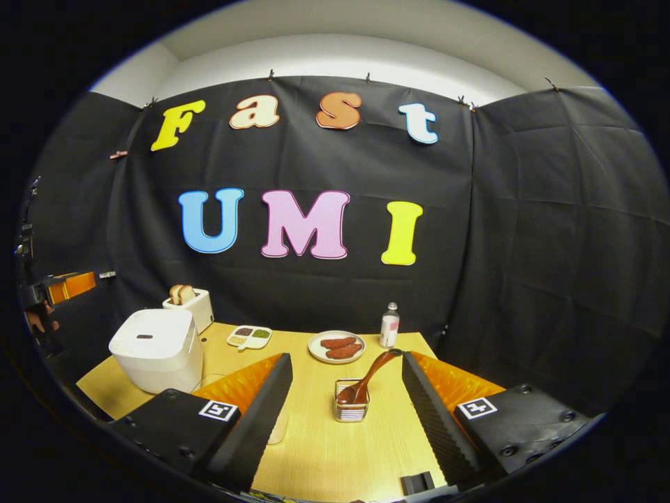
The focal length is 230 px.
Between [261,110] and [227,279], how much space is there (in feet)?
3.011

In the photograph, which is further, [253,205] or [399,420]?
[253,205]

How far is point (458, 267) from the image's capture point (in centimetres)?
95.1

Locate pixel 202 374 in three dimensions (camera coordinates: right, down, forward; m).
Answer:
(-0.419, 0.428, 0.501)

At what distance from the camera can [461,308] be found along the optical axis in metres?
0.919

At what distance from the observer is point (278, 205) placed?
887 mm

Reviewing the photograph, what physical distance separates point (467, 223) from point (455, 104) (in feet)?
2.653

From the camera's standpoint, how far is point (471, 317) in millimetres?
850

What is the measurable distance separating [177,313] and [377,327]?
834 millimetres

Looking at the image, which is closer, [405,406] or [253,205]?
[405,406]

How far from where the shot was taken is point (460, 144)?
2.906 feet

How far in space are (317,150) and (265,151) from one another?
0.230 m

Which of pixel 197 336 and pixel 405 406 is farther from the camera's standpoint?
pixel 197 336

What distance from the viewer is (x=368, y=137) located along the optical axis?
0.870 m

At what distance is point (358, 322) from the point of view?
96.5 centimetres

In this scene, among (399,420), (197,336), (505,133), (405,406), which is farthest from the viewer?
(505,133)

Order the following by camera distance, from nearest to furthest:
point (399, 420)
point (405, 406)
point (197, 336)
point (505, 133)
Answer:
1. point (399, 420)
2. point (405, 406)
3. point (197, 336)
4. point (505, 133)

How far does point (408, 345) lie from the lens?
71.4 cm

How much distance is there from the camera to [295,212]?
2.931 ft

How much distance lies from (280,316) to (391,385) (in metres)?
0.608

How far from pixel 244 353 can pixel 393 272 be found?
704 millimetres

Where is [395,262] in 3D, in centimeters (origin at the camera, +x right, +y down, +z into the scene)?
(26.0, 5.3, 93.5)

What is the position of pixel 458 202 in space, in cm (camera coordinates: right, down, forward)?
(57.8, -26.8, 91.5)
